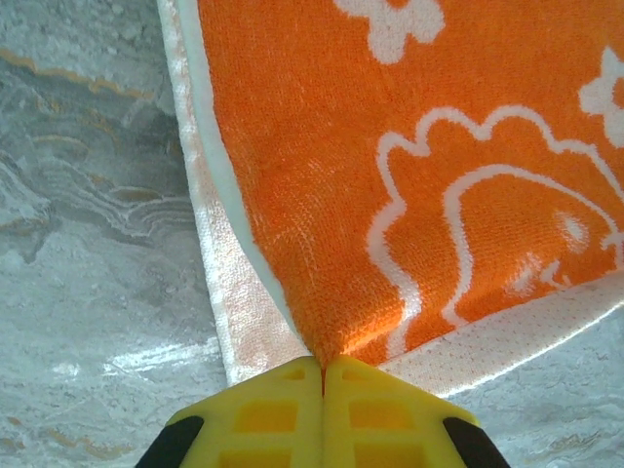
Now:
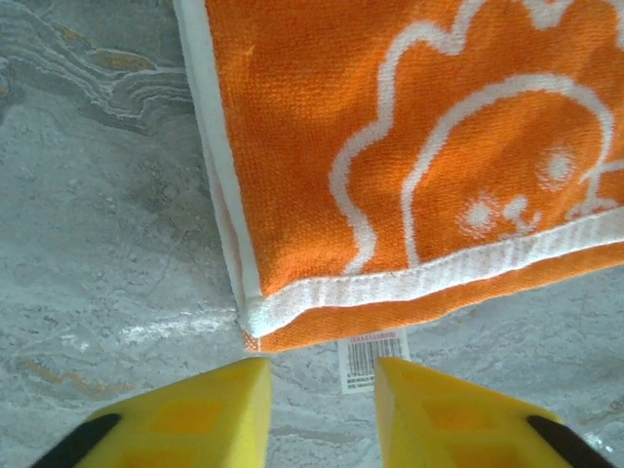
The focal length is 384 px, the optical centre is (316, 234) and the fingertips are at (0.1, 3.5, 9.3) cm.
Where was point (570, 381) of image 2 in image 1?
[513, 426]
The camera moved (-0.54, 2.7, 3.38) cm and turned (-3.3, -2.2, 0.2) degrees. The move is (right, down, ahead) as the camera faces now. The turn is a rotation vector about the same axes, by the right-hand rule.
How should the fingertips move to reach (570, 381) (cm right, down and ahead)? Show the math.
Match in image 1: (513, 426)
Lens distortion: small
Corrected for the turn = (513, 426) rotated by (3.3, 2.2, -0.2) degrees = (527, 402)
Parallax in x = 527 − 570 = -43 px
Pixels from centre = 527 − 316 = 211 px
Depth = (focal length × move right − pixels from centre × move ahead) ÷ parallax = (384 × (-0.54) − 211 × 3.38) ÷ (-43) = (-207.36 − 713.18) ÷ (-43) = -920.54 ÷ (-43) = 21.4 cm
Right of the camera ≈ 14.4 cm
Down from the camera ≈ 8.3 cm
Offset = (right, down, depth) − fingertips = (14.4, 8.3, 21.4) − (0.1, 3.5, 9.3) = (14.3, 4.8, 12.1) cm
Between the fingers? no
